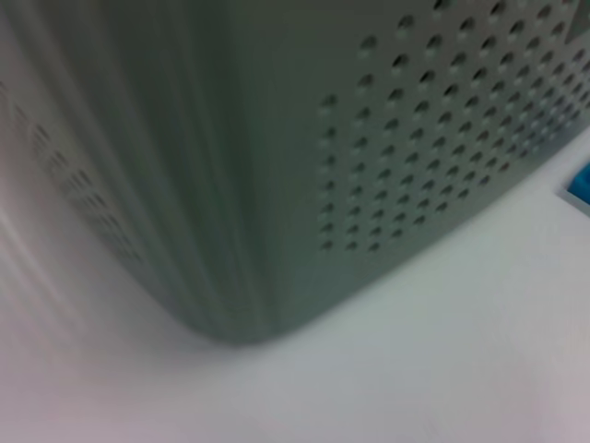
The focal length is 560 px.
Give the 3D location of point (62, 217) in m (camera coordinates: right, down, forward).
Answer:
(-0.104, -0.004, 0.260)

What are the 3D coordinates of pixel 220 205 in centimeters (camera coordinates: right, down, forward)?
(-1.6, -0.5, 13.1)

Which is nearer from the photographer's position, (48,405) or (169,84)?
(169,84)

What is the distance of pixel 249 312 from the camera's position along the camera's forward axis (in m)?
0.185

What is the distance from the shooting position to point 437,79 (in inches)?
5.61

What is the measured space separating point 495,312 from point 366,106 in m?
0.126

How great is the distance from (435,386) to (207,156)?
13.6 centimetres

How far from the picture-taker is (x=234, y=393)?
21.0cm

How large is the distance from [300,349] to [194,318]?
43 mm

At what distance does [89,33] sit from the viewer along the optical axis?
9.3 centimetres

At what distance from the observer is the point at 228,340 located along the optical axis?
0.211 m

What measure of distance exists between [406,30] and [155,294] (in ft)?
0.476

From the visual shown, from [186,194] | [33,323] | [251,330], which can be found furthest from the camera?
[33,323]

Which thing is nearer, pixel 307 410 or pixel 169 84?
pixel 169 84

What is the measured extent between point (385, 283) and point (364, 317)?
0.058 feet

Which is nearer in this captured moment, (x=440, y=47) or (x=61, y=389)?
(x=440, y=47)

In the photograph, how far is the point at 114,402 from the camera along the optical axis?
21.1 cm

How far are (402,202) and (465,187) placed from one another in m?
0.034

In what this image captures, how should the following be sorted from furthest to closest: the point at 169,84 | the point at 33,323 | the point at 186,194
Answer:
the point at 33,323 > the point at 186,194 > the point at 169,84

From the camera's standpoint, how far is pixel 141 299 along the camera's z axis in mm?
234

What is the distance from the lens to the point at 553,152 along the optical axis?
24.6 centimetres

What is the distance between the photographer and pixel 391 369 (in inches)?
8.33

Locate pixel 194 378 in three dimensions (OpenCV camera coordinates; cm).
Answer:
(-3.6, 5.8, 21.4)
